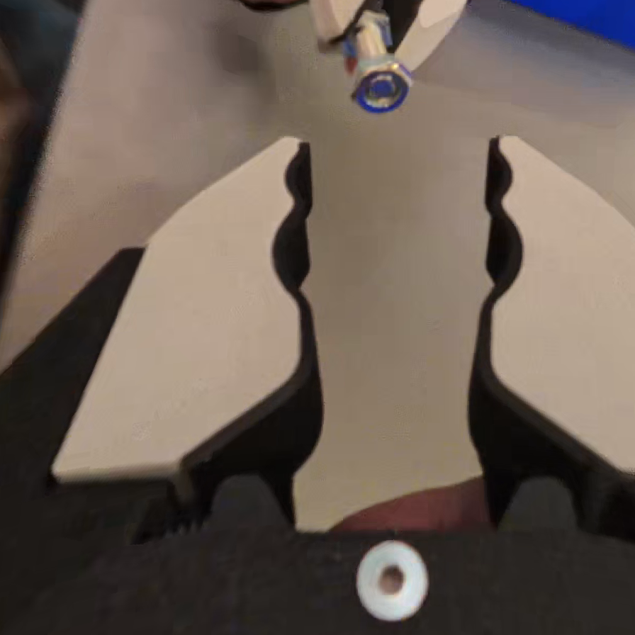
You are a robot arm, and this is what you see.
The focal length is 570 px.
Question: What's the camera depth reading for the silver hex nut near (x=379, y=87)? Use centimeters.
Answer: approximately 13 centimeters

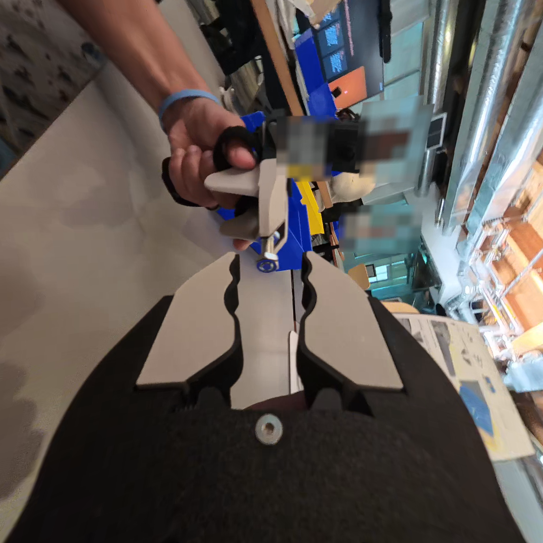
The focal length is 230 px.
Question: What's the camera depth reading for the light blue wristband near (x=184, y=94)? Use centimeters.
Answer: approximately 22 centimeters

